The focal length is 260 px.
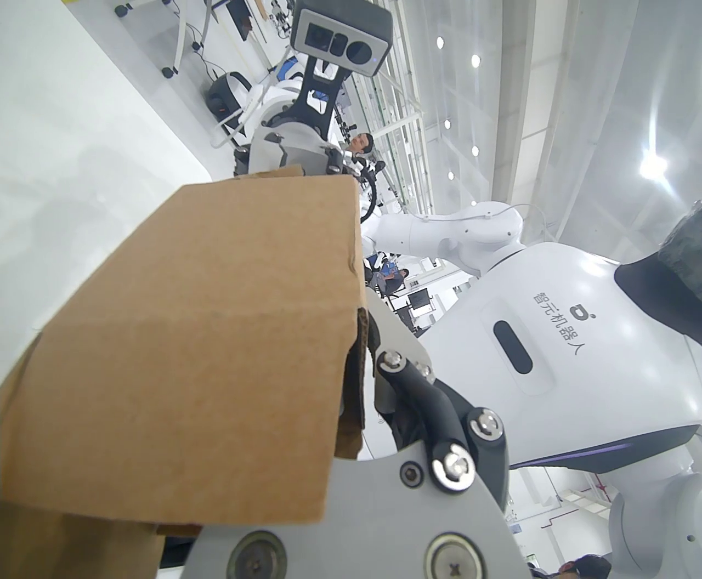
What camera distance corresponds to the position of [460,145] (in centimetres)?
567.5

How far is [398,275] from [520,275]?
5.59 metres

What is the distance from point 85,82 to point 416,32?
19.848ft

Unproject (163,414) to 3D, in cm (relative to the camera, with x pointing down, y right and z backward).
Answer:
(2.6, -4.0, -5.2)

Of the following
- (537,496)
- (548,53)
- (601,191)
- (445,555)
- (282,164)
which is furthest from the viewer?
(537,496)

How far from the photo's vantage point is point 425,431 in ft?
0.23

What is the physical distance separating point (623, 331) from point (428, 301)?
5844 millimetres

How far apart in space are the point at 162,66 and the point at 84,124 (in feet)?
6.68

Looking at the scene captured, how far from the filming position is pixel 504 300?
1.095 ft

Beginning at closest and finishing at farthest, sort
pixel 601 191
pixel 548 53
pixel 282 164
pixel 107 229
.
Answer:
pixel 282 164 → pixel 107 229 → pixel 548 53 → pixel 601 191

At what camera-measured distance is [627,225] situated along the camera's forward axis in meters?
3.58

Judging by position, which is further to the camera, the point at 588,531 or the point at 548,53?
the point at 588,531

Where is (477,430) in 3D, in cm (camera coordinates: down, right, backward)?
(3.9, 3.3, -7.1)

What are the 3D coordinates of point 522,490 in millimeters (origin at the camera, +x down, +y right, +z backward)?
(4106, 3351, -5035)

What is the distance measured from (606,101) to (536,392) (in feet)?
16.55

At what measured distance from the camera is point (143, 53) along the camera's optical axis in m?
1.46

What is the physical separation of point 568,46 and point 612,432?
5.55 meters

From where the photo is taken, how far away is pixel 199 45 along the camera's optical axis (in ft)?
6.91

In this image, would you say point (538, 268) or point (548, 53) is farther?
point (548, 53)

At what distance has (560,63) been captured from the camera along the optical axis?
3.58 meters

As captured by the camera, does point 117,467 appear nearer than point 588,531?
Yes

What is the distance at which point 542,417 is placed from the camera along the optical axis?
0.27 m

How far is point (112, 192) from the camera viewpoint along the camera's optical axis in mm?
318
